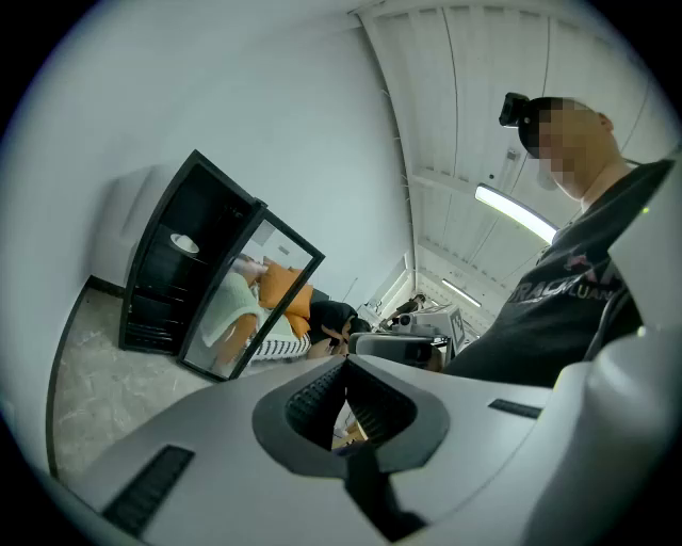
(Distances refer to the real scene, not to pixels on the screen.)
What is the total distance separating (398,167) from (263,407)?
2.64 m

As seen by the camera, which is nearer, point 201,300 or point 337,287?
point 201,300

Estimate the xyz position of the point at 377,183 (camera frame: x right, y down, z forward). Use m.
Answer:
(0.461, -1.195, 1.910)

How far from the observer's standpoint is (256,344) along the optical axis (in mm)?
769

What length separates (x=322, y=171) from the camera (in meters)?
1.33

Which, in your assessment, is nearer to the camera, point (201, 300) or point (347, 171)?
point (201, 300)

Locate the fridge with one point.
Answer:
(171, 266)

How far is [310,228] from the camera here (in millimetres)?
1614

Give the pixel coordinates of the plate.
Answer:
(184,244)

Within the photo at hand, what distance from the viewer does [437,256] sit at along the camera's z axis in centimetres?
343.5

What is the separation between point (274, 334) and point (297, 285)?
0.38 metres

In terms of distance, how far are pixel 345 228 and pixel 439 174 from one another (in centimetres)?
155.3

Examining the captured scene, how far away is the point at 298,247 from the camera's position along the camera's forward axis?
757 mm

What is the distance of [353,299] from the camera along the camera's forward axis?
311.2 cm

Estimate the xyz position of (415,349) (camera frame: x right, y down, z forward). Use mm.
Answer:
(88, 90, 175)

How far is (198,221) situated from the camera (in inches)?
26.57

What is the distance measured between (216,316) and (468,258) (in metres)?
4.02

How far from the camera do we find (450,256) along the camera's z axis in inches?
127.92

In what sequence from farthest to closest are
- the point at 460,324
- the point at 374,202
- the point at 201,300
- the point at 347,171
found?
the point at 374,202, the point at 347,171, the point at 201,300, the point at 460,324
